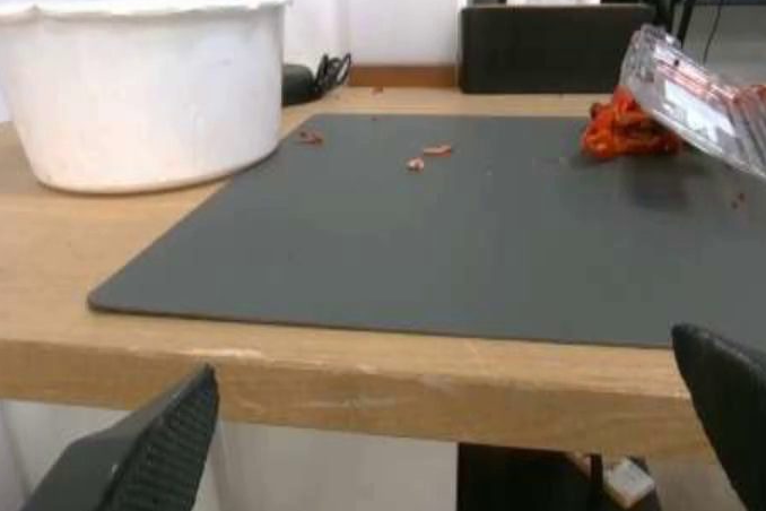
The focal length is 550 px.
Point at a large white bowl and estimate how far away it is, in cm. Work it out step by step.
Location: (132, 85)
Endpoints: (6, 100), (281, 89)
Apparent span = √((281 − 6)² + (100 − 89)²) = 275 px
Actual span ≈ 19.5 cm
Depth = focal length × actual span / apparent span = 550 × 19.5 / 275 = 39.0 cm
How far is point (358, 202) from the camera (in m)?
0.369
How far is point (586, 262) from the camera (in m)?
0.282
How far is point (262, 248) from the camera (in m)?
0.316
